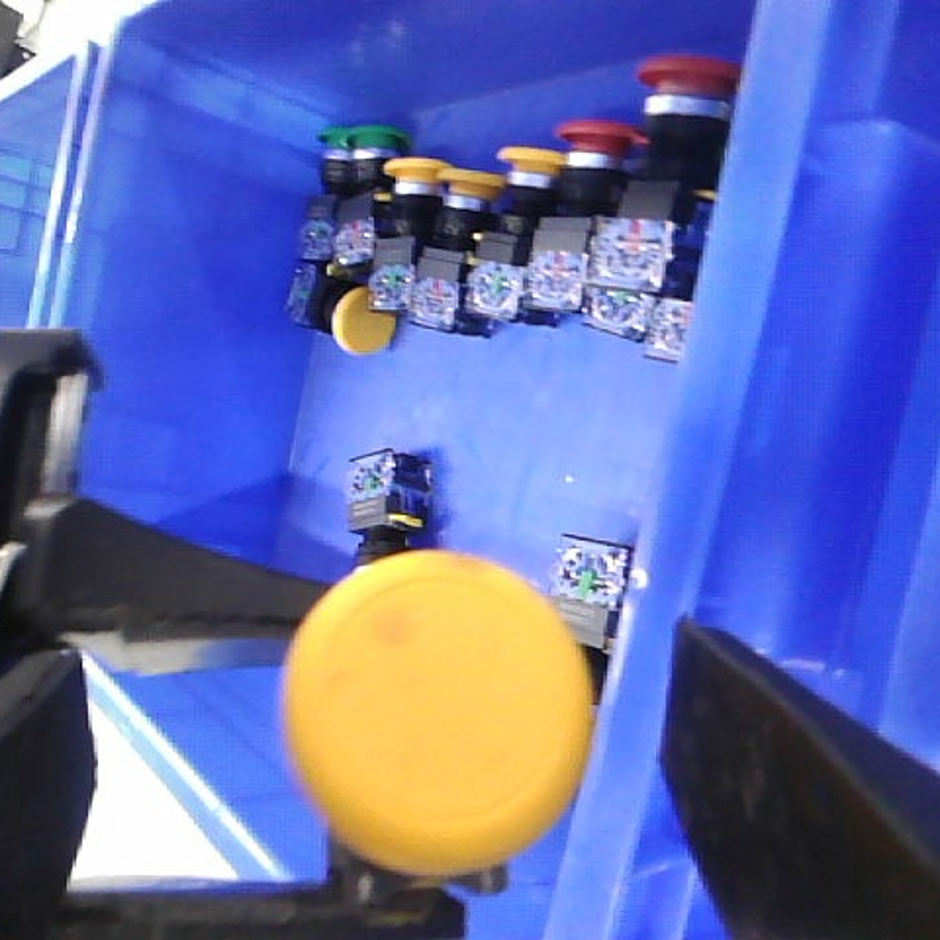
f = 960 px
Is the crate located at (854, 239) within 5 centimetres of the gripper's line of approach? Format: JSON
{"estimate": false}
Approach-axis distance from fingertips to the crate located at (854, 239), please. I need it in centimetres. Round it. Format: JSON
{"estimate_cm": 8}
